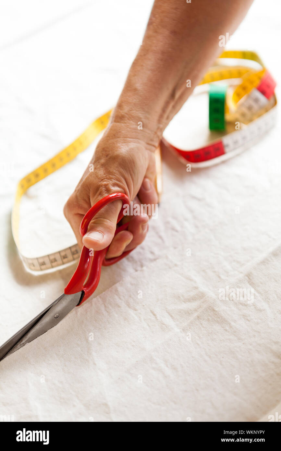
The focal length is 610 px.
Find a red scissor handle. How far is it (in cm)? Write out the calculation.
Position in the image: (99, 256)
Edge pixels: (79, 304), (115, 192)
Apparent size = sqrt((115 - 79)**2 + (304 - 192)**2) = 118 px
Real size ~ 12.9 cm
Distance from the camera = focal length * real size / apparent size = 610 * 12.9 / 118 = 66.7 cm
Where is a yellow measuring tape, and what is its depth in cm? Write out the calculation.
Position in the image: (102, 122)
Edge pixels: (13, 231), (262, 63)
Apparent size = sqrt((262 - 13)**2 + (231 - 63)**2) = 300 px
Real size ~ 42.2 cm
Distance from the camera = focal length * real size / apparent size = 610 * 42.2 / 300 = 85.8 cm
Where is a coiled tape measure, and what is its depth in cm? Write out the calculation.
Position in the image: (221, 112)
Edge pixels: (13, 231), (275, 83)
Apparent size = sqrt((275 - 13)**2 + (231 - 83)**2) = 301 px
Real size ~ 41.4 cm
Distance from the camera = focal length * real size / apparent size = 610 * 41.4 / 301 = 83.9 cm
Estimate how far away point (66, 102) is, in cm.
90.8
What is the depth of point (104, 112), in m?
0.890
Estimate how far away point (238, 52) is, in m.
0.931
